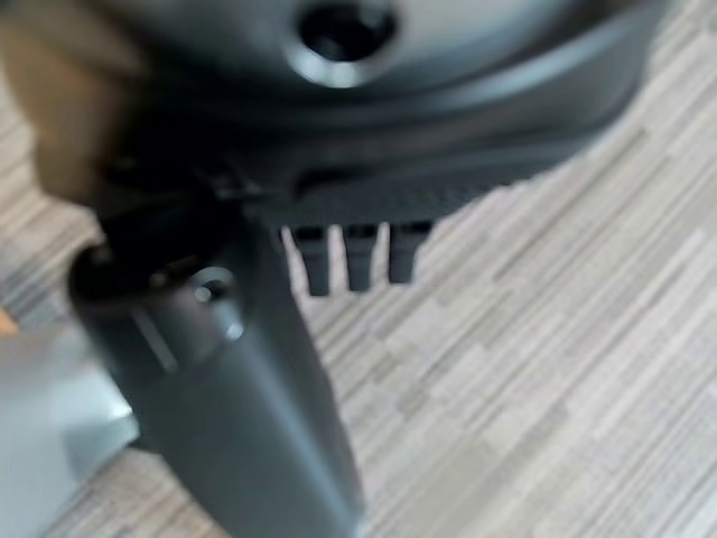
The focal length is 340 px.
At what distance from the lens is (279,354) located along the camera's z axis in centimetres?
6.1

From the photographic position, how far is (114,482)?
0.491 meters

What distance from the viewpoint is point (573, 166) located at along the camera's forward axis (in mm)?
642

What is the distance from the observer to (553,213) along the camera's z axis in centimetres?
63.1

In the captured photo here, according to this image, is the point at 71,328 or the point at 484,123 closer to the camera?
the point at 484,123

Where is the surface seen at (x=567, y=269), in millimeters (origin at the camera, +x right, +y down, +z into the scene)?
(386, -21, 623)

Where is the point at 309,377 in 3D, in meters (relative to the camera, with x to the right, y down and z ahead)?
(-0.010, 0.020, 0.070)

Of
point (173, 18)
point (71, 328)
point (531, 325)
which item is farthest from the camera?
point (531, 325)

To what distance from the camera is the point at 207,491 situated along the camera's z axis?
0.067m

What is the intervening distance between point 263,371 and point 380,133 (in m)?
0.042

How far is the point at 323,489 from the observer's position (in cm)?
8.3

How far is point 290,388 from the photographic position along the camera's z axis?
0.064 m

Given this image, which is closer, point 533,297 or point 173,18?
point 173,18

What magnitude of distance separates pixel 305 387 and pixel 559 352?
0.661 metres

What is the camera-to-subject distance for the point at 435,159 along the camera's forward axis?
5.0 cm

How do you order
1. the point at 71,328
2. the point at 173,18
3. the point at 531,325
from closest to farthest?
the point at 173,18, the point at 71,328, the point at 531,325

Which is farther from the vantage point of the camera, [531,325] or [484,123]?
[531,325]

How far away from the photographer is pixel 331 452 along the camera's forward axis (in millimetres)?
80

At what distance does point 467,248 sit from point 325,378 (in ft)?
1.888

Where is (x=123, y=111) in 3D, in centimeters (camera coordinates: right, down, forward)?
(-3.1, -2.2, 4.5)

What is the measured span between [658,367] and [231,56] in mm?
831

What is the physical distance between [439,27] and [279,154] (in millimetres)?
25

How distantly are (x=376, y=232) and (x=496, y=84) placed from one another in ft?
0.257
